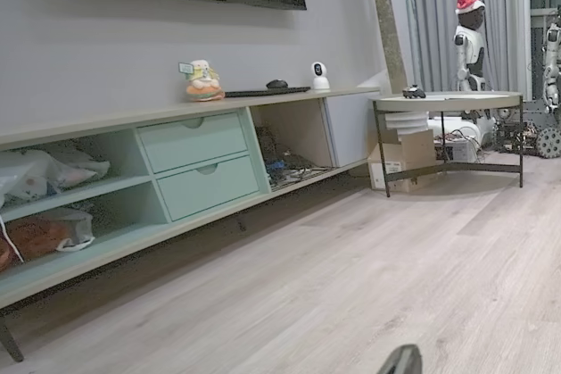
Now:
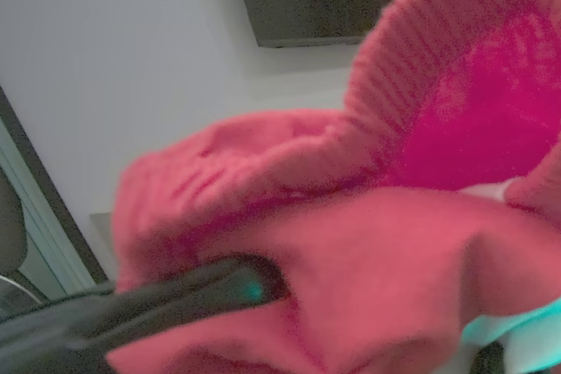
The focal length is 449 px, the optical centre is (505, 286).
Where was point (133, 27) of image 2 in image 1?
out of view
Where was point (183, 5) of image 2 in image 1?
out of view
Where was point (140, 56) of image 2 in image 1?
out of view
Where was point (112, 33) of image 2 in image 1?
out of view
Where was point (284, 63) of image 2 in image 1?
[84, 6]
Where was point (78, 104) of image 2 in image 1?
out of view
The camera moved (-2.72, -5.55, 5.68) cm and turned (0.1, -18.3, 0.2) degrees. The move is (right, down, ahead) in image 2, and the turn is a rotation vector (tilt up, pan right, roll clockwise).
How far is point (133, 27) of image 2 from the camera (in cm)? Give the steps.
In image 1: out of view, so can't triangulate
Depth by eye ≈ 135.1 cm
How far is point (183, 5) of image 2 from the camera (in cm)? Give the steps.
In image 1: out of view, so can't triangulate
Depth by eye ≈ 145.4 cm
